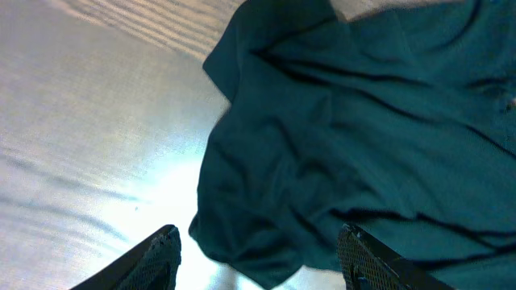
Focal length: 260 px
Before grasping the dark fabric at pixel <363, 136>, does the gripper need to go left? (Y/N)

N

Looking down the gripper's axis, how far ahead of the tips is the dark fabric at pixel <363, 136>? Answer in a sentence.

Counting only the direction the gripper points, the dark fabric at pixel <363, 136> is ahead of the jaw tips by 234 mm.

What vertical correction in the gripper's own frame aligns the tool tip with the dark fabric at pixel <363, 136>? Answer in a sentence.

The up/down move of the end effector in its own frame that lines it up with the dark fabric at pixel <363, 136> is 64 mm down.

